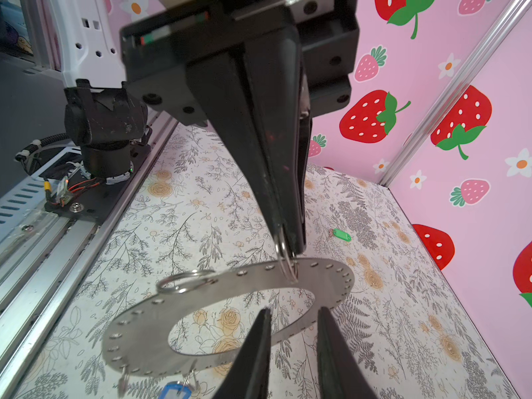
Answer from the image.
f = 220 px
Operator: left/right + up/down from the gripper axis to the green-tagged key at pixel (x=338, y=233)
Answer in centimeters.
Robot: The alignment correction needed for the green-tagged key at pixel (x=338, y=233) in the tool frame is 11.0 centimeters to the right and 22.8 centimeters down.
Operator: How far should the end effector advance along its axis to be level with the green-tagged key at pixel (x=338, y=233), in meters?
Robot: Depth-wise, along the approach, the green-tagged key at pixel (x=338, y=233) lies in front of the fingers by 0.370 meters.
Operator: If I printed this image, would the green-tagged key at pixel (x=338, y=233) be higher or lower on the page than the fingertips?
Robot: In the image, the green-tagged key at pixel (x=338, y=233) appears higher than the fingertips.
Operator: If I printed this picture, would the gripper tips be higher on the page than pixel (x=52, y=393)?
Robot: Yes.
